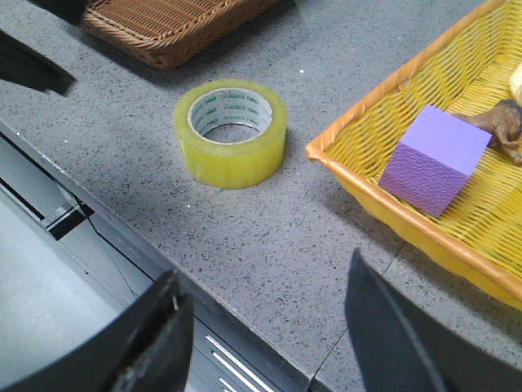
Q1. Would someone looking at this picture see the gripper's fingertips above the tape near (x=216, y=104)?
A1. No.

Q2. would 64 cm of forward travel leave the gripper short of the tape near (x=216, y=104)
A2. No.

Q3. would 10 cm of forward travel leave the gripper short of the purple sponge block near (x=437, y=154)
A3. Yes.

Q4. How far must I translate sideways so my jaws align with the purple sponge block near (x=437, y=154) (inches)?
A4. Right by 5.4 in.

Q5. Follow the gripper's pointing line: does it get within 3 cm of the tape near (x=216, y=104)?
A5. No.

